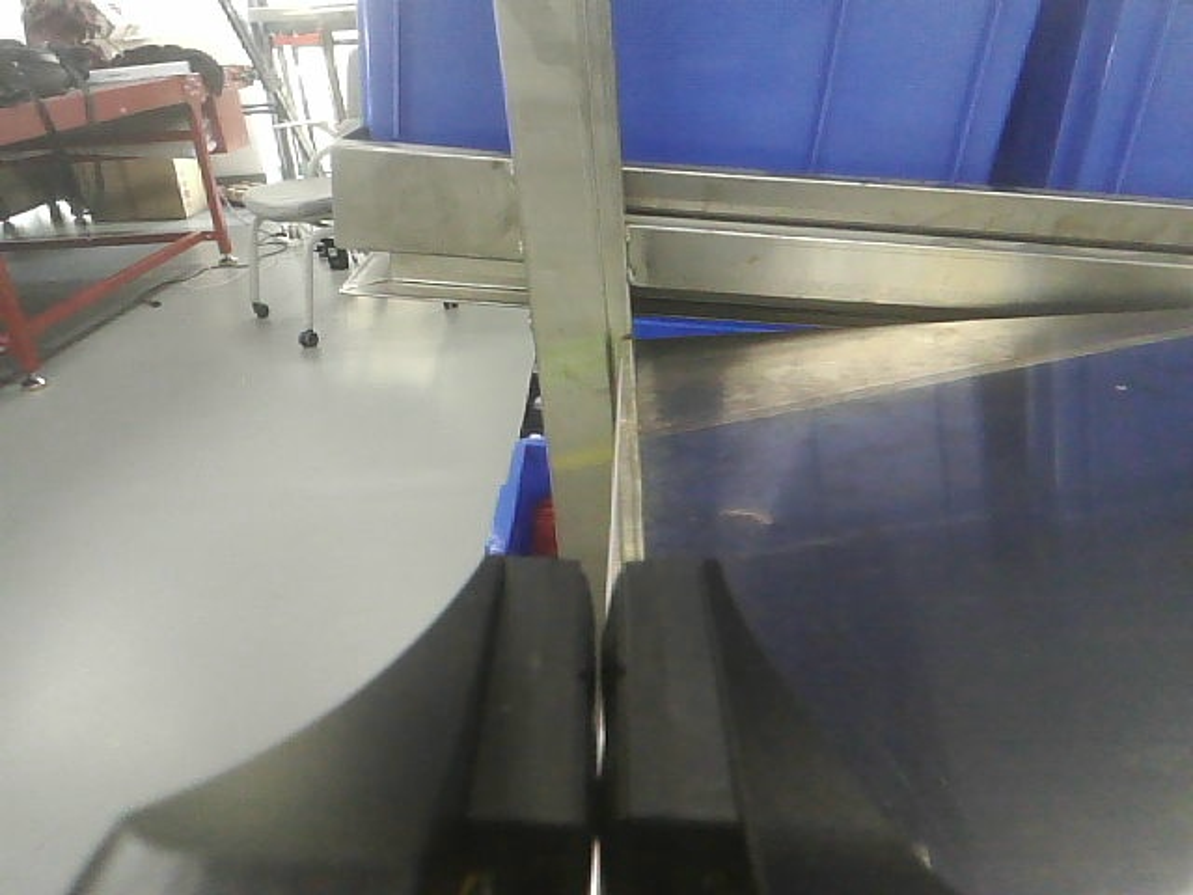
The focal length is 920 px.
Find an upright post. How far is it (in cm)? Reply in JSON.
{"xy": [569, 282], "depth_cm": 57.3}
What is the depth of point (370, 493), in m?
2.01
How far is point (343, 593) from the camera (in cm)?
167.1
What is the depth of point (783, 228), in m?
0.59
